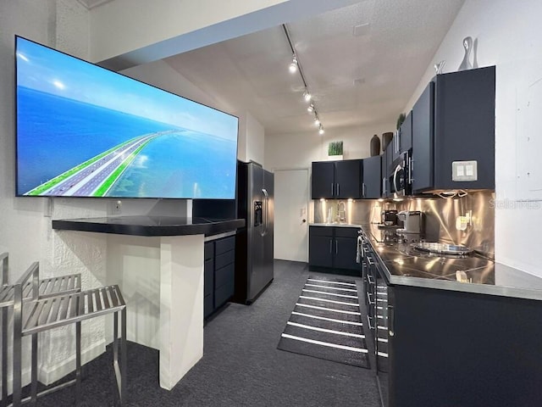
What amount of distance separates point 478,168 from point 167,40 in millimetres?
2337

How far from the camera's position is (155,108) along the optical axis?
185 centimetres

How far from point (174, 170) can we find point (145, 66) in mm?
1217

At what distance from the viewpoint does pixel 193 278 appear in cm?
167

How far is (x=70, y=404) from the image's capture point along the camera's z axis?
1380 mm

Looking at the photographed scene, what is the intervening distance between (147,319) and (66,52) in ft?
7.21

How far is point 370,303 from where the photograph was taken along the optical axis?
203 centimetres

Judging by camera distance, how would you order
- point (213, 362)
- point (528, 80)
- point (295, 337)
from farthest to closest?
point (295, 337)
point (213, 362)
point (528, 80)

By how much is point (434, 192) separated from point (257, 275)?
224 centimetres

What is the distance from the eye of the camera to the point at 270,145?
17.5 feet

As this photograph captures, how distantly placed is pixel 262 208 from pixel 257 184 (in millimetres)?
371

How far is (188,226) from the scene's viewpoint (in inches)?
49.6

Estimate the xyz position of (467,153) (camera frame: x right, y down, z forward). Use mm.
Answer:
(1305, -328, 1462)

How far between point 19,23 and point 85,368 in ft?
7.96

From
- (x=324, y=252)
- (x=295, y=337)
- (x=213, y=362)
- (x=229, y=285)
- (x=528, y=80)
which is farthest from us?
(x=324, y=252)

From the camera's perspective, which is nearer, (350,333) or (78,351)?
(78,351)

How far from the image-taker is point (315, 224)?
14.2 feet

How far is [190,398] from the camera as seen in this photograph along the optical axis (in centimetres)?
142

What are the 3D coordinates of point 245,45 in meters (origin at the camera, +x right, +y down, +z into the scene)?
(-0.27, -1.63, 2.27)

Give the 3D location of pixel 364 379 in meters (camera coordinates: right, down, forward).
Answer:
(0.69, 1.30, 1.63)

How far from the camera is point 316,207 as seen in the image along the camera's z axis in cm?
491

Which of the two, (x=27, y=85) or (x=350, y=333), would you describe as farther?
(x=350, y=333)

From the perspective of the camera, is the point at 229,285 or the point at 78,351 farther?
the point at 229,285
